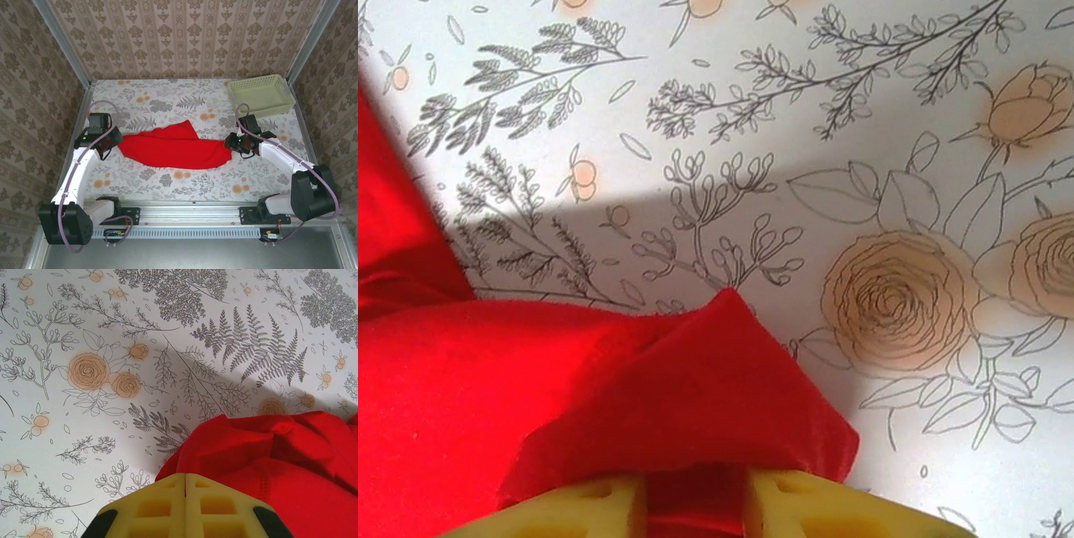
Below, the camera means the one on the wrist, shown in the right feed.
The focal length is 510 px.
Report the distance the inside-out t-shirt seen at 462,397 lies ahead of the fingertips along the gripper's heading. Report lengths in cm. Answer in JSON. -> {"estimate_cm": 5.2}
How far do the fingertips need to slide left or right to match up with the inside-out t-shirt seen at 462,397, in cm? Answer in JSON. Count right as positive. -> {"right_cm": -6.7}
